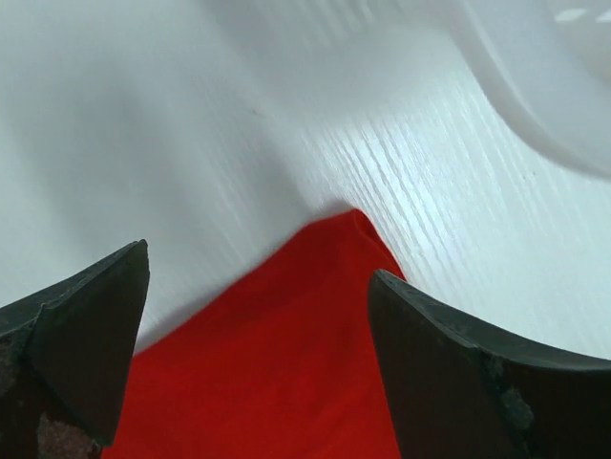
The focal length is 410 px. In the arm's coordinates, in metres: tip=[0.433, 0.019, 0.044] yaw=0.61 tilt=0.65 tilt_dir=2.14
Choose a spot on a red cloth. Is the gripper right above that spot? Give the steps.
Red cloth: pixel (257, 384)
Going straight down, the gripper lands at: (251, 252)
Gap right in the picture ≈ 0.002 m
Gap up in the picture ≈ -0.067 m
Picture right, in the arm's axes = (cos(yaw), sin(yaw)) = (cos(0.61), sin(0.61)) = (0.820, 0.573)
Picture up, in the arm's axes = (-sin(yaw), cos(yaw)) = (-0.573, 0.820)
Move = gap right * picture right + gap up * picture up = 0.002 * (0.820, 0.573) + (-0.067) * (-0.573, 0.820) = (0.040, -0.054) m
New position = tip + move = (0.433, 0.019) + (0.040, -0.054) = (0.473, -0.035) m
Distance to move = sqrt(0.040^2 + (-0.054)^2) = 0.067 m
Lined up (within 0.02 m)? 0.067 >= 0.02, so no
